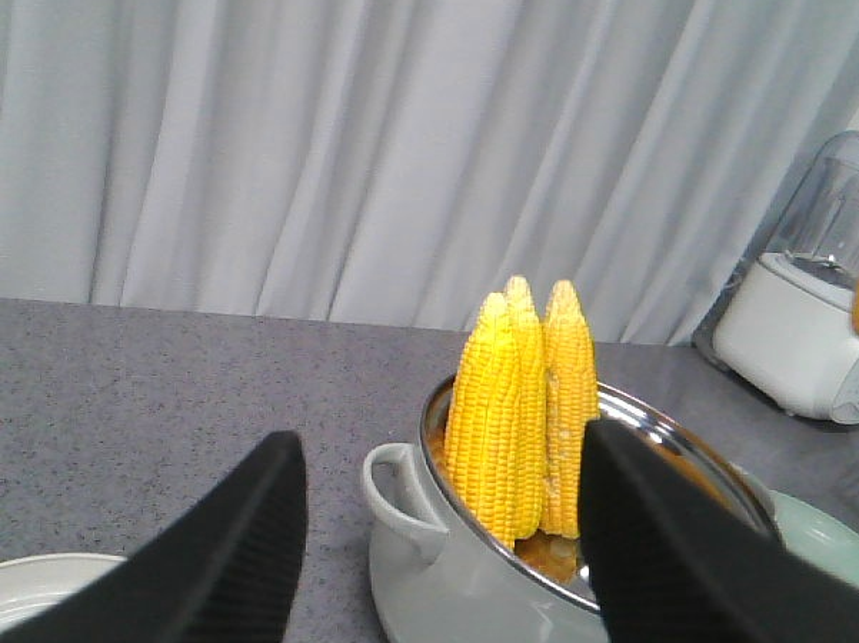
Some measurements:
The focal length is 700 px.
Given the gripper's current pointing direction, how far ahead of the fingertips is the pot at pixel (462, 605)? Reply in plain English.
About 18.7 centimeters.
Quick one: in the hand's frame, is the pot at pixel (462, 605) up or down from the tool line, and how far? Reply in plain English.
It's 21.7 centimeters down.
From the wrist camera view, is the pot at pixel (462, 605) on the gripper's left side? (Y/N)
N.
